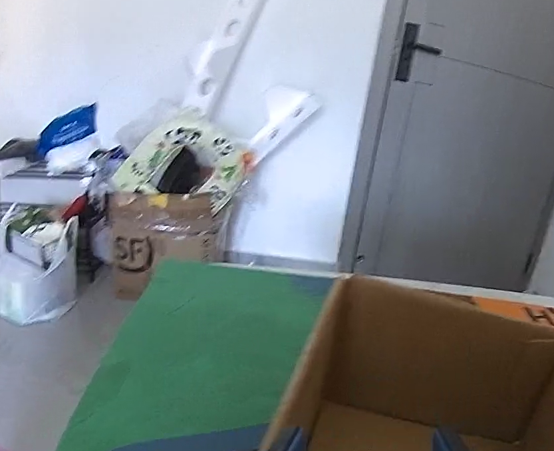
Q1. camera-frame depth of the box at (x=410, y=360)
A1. Approx. 1.0 ft

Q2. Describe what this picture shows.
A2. An open, empty-looking cardboard box sits on a surface with a large green area, with a grey door, a white wall, and a cluttered corner of bags and a packed carton behind it.

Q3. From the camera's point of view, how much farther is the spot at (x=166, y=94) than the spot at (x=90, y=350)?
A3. Approx. 1.1 ft

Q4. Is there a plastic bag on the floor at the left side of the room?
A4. Yes, a white one.

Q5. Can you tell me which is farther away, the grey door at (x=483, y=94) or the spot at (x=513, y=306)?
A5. The grey door at (x=483, y=94)

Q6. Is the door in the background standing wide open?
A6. No, it's closed.

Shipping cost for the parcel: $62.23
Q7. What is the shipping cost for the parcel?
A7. The shipping cost is $62.23.

